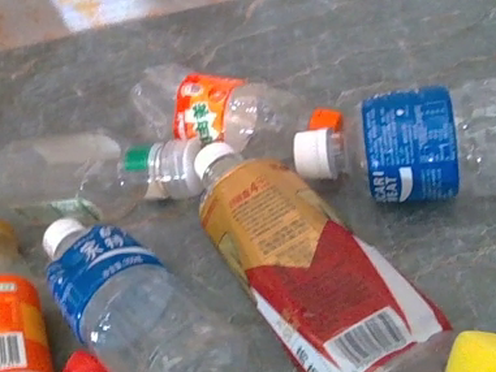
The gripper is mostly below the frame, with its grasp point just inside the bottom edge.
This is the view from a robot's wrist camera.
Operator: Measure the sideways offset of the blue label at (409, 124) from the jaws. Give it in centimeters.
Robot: Right: 11.5 cm
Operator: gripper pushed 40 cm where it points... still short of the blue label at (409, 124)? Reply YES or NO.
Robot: NO
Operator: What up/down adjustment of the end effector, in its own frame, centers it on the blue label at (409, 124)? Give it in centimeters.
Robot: Down: 2.7 cm
